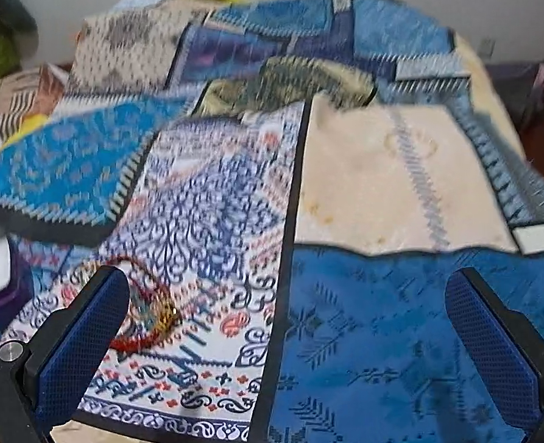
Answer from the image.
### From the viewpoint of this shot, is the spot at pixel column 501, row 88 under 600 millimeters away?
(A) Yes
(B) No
(B)

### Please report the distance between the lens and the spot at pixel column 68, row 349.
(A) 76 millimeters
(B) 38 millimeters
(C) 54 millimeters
(A)

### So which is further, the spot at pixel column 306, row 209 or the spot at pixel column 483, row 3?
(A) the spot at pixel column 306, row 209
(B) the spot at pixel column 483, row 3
(B)

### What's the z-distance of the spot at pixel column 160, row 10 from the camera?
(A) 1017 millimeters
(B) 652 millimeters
(B)

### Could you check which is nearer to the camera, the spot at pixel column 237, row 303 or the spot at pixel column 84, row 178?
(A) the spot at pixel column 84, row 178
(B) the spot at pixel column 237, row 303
(B)

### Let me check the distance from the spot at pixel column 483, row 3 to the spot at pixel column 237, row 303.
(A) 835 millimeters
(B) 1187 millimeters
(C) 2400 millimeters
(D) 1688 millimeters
(D)

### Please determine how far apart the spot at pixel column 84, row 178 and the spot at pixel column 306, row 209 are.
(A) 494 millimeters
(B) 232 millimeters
(B)

